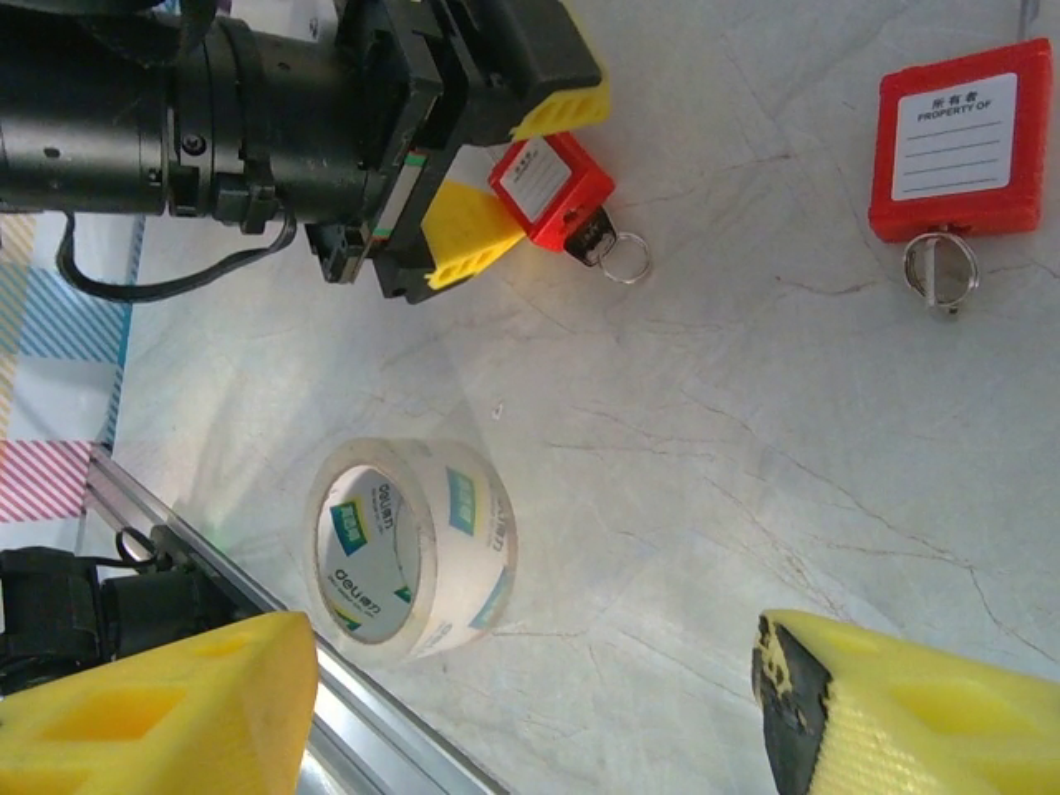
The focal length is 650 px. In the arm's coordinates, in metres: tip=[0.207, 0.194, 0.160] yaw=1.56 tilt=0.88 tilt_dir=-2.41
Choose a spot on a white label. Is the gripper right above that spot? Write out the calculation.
White label: at (961, 141)
Spot straight below the gripper: (830, 556)
Gap right in the picture ≈ 0.049 m
Gap up in the picture ≈ 0.114 m
Picture right, in the arm's axes = (cos(yaw), sin(yaw)) = (cos(1.56), sin(1.56)) = (0.011, 1.000)
Picture up, in the arm's axes = (-sin(yaw), cos(yaw)) = (-1.000, 0.011)
Move = gap right * picture right + gap up * picture up = 0.049 * (0.011, 1.000) + 0.114 * (-1.000, 0.011) = (-0.113, 0.050) m
New position = tip + move = (0.207, 0.194) + (-0.113, 0.050) = (0.094, 0.244) m
Length of the move = sqrt((-0.113)^2 + 0.050^2) = 0.124 m
Lined up (within 0.02 m)? 0.124 >= 0.02, so no
